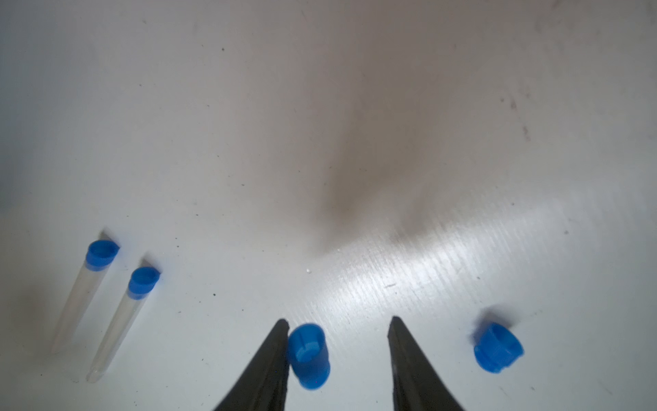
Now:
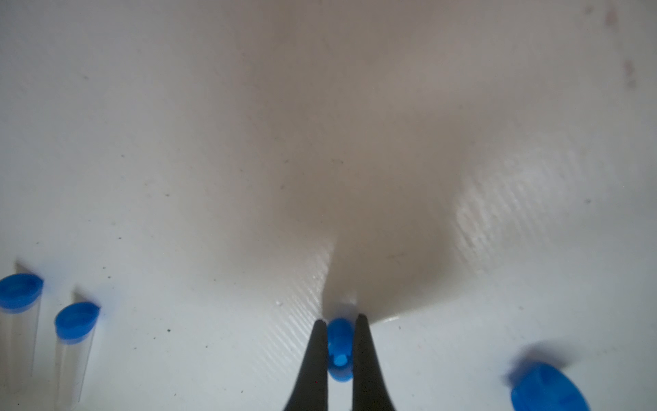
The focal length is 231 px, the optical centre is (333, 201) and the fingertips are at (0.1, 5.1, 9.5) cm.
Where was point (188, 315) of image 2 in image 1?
[234, 281]
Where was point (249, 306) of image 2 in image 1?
[285, 273]
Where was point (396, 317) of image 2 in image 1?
[392, 286]
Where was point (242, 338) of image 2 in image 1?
[274, 301]
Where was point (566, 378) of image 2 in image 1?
[513, 335]
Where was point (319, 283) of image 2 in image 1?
[342, 255]
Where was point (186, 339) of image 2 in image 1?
[228, 302]
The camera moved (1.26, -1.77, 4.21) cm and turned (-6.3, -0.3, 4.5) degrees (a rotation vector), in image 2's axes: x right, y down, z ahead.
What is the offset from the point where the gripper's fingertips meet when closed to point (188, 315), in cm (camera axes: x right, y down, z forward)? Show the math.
Same point in image 1: (234, 281)
Lens distortion: small
Corrected for the turn = (234, 281) rotated by (6.3, 0.3, -4.5) degrees = (244, 260)
Shift in x = 244 − 188 = 56 px
Pixels from centre = 244 − 333 = -89 px
Depth = (focal length × move right − pixels from centre × move ahead) / shift = (231 × 1.26 − (-89) × 4.21) / 56 = (291.06 − (-374.69)) / 56 = 665.75 / 56 = 11.9 cm
Right of the camera ≈ -7.6 cm
Down from the camera ≈ 5.5 cm
Offset = (right, down, depth) − fingertips = (-7.6, 5.5, 11.9) − (0.1, 5.1, 9.5) = (-7.7, 0.4, 2.4) cm
Between the fingers? no
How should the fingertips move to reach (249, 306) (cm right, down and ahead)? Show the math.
Same point in image 1: (285, 273)
Lens distortion: small
Corrected for the turn = (285, 273) rotated by (6.3, 0.3, -4.5) degrees = (292, 249)
Shift in y = 249 − 306 = -57 px
Pixels from centre = 249 − 201 = 48 px
Depth = (focal length × move down − pixels from centre × move ahead) / shift = (231 × (-1.77) − 48 × 4.21) / (-57) = (-408.87 − 202.08) / (-57) = -610.95 / (-57) = 10.7 cm
Right of the camera ≈ -3.9 cm
Down from the camera ≈ 4.6 cm
Offset = (right, down, depth) − fingertips = (-3.9, 4.6, 10.7) − (0.1, 5.1, 9.5) = (-4.0, -0.5, 1.2) cm
Between the fingers? maybe
